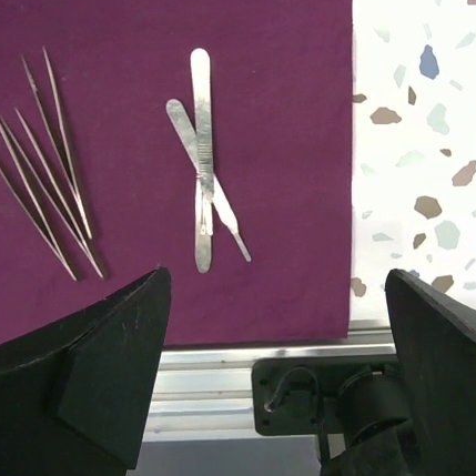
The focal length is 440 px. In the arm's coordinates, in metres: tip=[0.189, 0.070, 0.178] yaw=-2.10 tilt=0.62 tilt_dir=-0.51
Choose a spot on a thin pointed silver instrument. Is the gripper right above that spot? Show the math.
Thin pointed silver instrument: at (40, 229)
Going straight down, the gripper lands at: (282, 193)
Offset right in the image ≈ -0.177 m
Offset up in the image ≈ -0.026 m
Image right, in the arm's axes = (cos(yaw), sin(yaw)) = (cos(-2.10), sin(-2.10)) = (-0.505, -0.863)
Image up, in the arm's axes = (-sin(yaw), cos(yaw)) = (0.863, -0.505)
Move = offset right × image right + offset up × image up = -0.177 × (-0.505, -0.863) + (-0.026) × (0.863, -0.505) = (0.067, 0.166) m
Goal = tip + move = (0.189, 0.070) + (0.067, 0.166) = (0.256, 0.236) m
Length of the move = √(0.067² + 0.166²) = 0.179 m
Lined up (within 0.02 m)? 0.179 ≥ 0.02, so no
